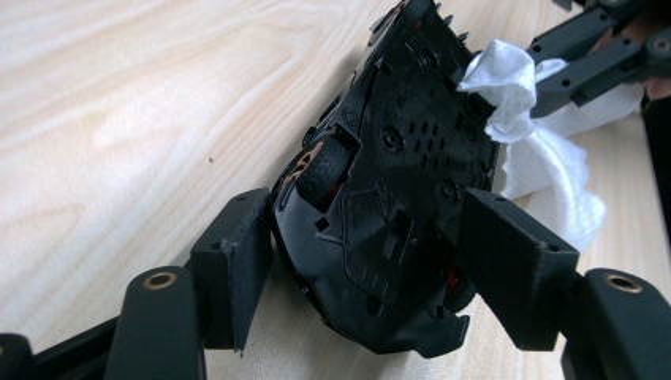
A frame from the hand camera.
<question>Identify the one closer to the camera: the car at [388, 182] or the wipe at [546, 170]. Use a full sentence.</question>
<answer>Between the car at [388, 182] and the wipe at [546, 170], the one that comes first in depth is the car.</answer>
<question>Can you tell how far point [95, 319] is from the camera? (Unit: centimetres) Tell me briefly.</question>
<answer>The camera is separated from point [95, 319] by 8.9 centimetres.</answer>
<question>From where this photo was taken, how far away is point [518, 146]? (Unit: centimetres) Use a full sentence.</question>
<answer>Seen from the camera, point [518, 146] lies at a depth of 14.4 centimetres.</answer>
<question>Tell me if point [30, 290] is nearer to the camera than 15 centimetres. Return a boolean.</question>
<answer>true</answer>
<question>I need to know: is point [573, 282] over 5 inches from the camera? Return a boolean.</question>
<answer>false</answer>
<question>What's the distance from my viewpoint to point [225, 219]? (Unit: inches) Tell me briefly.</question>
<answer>In camera coordinates, point [225, 219] has a depth of 3.1 inches.</answer>
